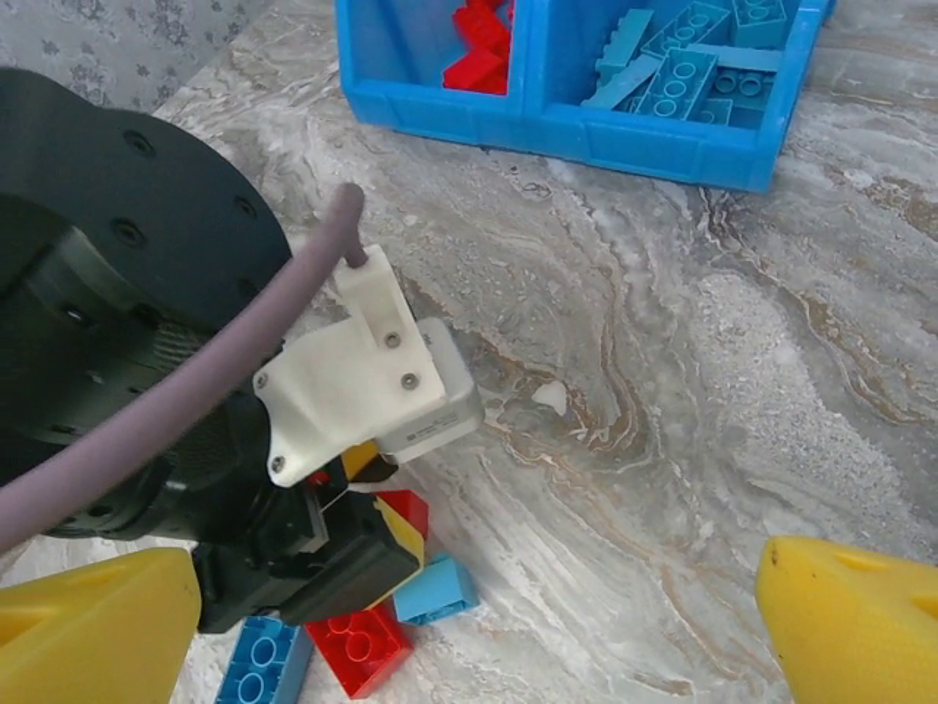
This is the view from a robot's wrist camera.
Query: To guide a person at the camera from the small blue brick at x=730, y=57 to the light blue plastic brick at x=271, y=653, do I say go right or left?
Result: left
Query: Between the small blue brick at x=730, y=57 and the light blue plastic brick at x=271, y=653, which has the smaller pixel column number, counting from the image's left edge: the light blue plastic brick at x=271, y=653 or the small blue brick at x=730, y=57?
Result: the light blue plastic brick
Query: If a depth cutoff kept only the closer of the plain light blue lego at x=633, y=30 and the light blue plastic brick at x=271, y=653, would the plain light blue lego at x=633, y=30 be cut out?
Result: yes
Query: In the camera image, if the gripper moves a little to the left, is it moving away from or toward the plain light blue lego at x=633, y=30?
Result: away from
